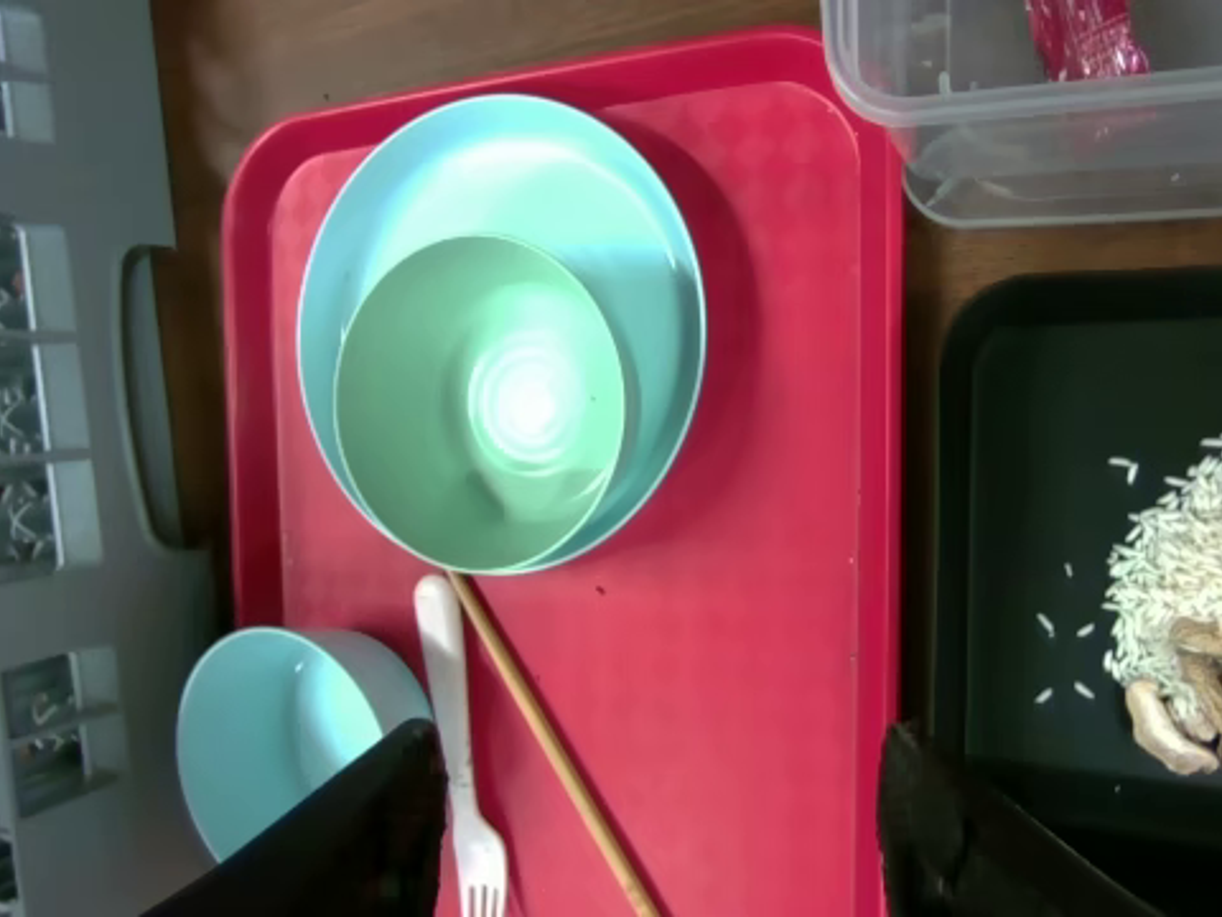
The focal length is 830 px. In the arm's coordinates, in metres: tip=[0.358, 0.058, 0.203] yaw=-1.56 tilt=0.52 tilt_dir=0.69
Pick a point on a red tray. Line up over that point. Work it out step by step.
Red tray: pixel (795, 513)
Where the gripper would land: (861, 537)
Error right in the image ≈ -0.024 m
Error up in the image ≈ 0.007 m
Image right, in the arm's axes = (cos(yaw), sin(yaw)) = (cos(-1.56), sin(-1.56)) = (0.011, -1.000)
Image up, in the arm's axes = (-sin(yaw), cos(yaw)) = (1.000, 0.011)
Move = error right · image right + error up · image up = -0.024 · (0.011, -1.000) + 0.007 · (1.000, 0.011) = (0.007, 0.024) m
Goal = tip + move = (0.358, 0.058) + (0.007, 0.024) = (0.365, 0.082) m
Length of the move = √(0.007² + 0.024²) = 0.025 m
Lined up before moving (within 0.02 m)? 0.025 ≥ 0.02, so no
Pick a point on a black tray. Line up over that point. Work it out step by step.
Black tray: pixel (1024, 513)
Where the gripper would land: (861, 537)
Error right in the image ≈ 0.053 m
Error up in the image ≈ 0.010 m
Image right, in the arm's axes = (cos(yaw), sin(yaw)) = (cos(-1.56), sin(-1.56)) = (0.011, -1.000)
Image up, in the arm's axes = (-sin(yaw), cos(yaw)) = (1.000, 0.011)
Move = error right · image right + error up · image up = 0.053 · (0.011, -1.000) + 0.010 · (1.000, 0.011) = (0.011, -0.053) m
Goal = tip + move = (0.358, 0.058) + (0.011, -0.053) = (0.369, 0.005) m
Length of the move = √(0.011² + (-0.053)²) = 0.054 m
Lined up before moving (within 0.02 m)? 0.054 ≥ 0.02, so no
